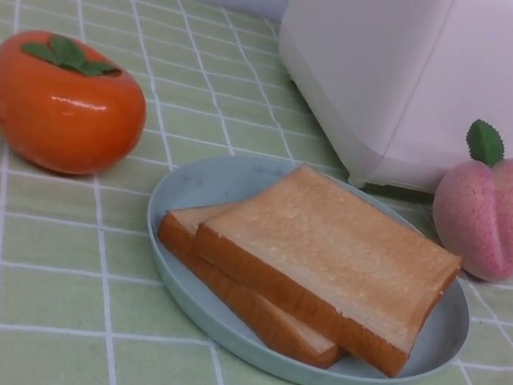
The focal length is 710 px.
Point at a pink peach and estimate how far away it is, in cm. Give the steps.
Pixel: (494, 202)
Edges: (496, 163), (496, 281)
Apparent size = 281 − 163 = 118 px
Real size ≈ 7.6 cm
Distance = focal length × real size ÷ apparent size = 710 × 7.6 ÷ 118 = 45.7 cm
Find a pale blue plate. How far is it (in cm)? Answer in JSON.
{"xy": [222, 179], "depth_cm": 43.3}
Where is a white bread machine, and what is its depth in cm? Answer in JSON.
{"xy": [413, 61], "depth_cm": 44.1}
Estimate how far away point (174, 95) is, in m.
0.533
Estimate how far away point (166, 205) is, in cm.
38.6
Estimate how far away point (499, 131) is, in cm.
47.3
